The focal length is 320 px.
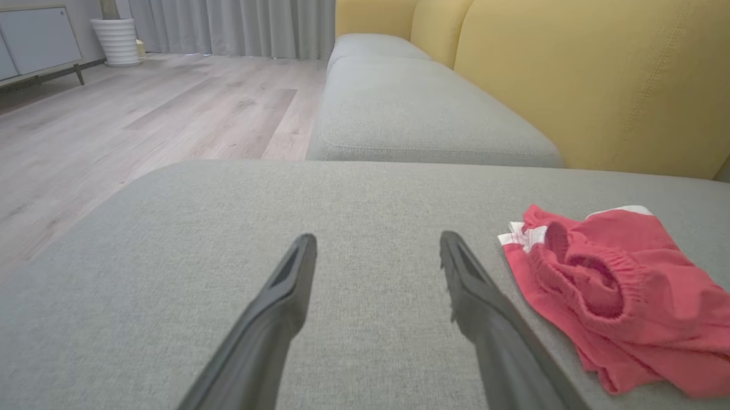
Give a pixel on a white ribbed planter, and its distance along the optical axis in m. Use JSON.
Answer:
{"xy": [117, 41], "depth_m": 2.673}

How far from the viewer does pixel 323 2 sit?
3.278 m

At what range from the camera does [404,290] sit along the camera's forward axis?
0.829 ft

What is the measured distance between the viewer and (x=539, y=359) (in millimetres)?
59

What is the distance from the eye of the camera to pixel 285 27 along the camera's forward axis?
3369 mm

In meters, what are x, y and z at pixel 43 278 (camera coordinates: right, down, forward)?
(-0.279, 0.064, 0.266)

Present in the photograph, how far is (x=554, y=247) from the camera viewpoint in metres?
0.238

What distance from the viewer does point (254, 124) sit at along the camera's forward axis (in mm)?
1674

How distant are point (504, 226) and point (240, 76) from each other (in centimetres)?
281.2

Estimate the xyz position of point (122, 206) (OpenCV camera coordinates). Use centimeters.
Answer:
(-27.8, 0.1, 36.2)

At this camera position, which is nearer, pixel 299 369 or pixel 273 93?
pixel 299 369

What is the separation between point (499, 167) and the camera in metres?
0.477

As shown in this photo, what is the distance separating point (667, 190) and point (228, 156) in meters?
1.364

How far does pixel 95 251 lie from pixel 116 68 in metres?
3.275

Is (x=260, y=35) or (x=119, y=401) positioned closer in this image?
(x=119, y=401)

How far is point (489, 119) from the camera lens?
736mm

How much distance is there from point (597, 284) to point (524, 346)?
0.175 m

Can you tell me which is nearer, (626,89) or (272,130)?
(626,89)
